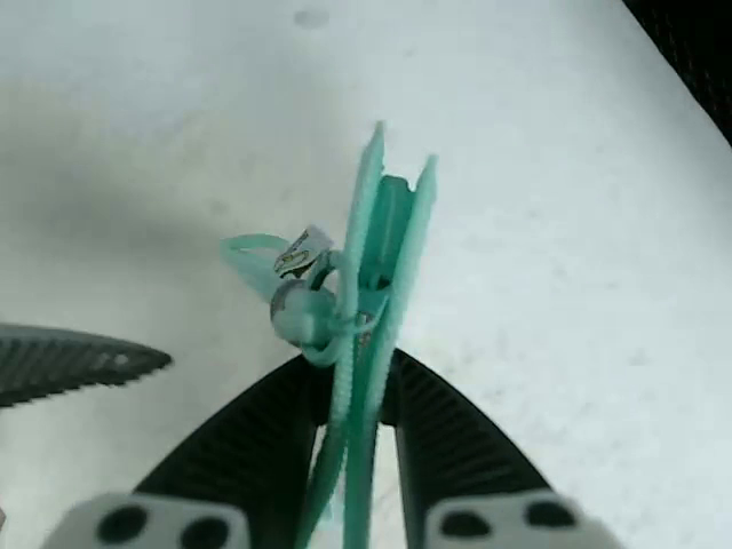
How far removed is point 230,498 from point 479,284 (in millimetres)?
252

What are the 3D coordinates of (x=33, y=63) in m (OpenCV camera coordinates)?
(-0.195, -0.119, 0.290)

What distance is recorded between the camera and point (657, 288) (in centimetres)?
33.4

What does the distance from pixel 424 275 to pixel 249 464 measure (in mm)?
230

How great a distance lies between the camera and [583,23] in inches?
13.42

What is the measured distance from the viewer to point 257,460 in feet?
0.302

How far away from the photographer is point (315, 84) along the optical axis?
313 mm

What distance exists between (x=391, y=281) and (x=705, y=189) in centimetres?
31.2

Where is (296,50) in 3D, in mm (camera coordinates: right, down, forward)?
(-50, -135, 313)

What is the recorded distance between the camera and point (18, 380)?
0.437 feet

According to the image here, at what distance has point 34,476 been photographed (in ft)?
0.891

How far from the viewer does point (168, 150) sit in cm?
29.8

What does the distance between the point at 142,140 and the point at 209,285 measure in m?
0.092

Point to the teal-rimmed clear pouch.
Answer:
(382, 217)

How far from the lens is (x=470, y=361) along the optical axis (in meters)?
0.313
